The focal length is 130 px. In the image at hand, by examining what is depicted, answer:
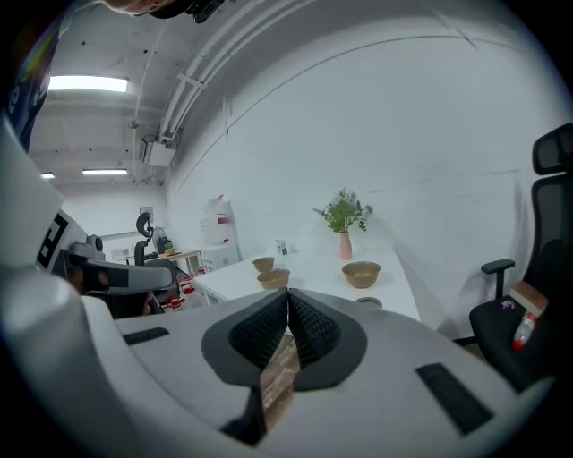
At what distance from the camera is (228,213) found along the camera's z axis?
4.612 feet

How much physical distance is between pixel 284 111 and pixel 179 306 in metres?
1.786

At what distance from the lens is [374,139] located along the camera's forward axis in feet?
1.962

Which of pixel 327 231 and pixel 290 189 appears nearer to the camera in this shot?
pixel 327 231

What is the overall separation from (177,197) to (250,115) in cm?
299.8

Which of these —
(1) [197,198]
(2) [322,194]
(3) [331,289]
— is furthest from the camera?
(1) [197,198]

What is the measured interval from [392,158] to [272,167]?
816mm

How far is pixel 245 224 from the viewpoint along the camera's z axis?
127.4 cm

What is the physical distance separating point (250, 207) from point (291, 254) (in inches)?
23.62

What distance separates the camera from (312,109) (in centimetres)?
77.9

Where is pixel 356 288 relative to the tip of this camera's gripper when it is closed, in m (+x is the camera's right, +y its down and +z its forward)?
(0.209, 0.137, 0.244)

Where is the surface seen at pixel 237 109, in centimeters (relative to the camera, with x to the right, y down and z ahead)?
(-59.4, -135.9, 126.7)

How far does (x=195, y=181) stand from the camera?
6.619ft

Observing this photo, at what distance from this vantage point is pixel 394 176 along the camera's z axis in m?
0.571

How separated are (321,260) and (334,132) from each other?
30.05 inches

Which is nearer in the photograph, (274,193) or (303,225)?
(303,225)

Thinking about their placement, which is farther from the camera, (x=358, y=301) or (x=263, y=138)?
(x=263, y=138)

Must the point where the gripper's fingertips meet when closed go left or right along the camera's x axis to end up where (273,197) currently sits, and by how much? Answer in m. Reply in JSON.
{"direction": "left", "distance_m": 0.105}

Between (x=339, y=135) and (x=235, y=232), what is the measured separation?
4.199 ft

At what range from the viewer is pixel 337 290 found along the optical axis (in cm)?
36.8

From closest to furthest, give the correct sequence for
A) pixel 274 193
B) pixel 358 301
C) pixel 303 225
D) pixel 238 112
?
1. pixel 358 301
2. pixel 303 225
3. pixel 274 193
4. pixel 238 112

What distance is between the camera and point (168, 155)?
2505mm

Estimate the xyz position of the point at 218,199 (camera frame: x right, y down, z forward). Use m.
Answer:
(-0.745, -0.257, 1.340)

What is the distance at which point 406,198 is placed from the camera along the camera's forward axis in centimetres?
54.9

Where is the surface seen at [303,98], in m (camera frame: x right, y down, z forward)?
(0.115, -0.949, 0.804)

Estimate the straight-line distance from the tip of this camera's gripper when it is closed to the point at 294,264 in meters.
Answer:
0.606

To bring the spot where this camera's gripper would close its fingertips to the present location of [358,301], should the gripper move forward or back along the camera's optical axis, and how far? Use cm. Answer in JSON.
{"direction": "forward", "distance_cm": 18.4}
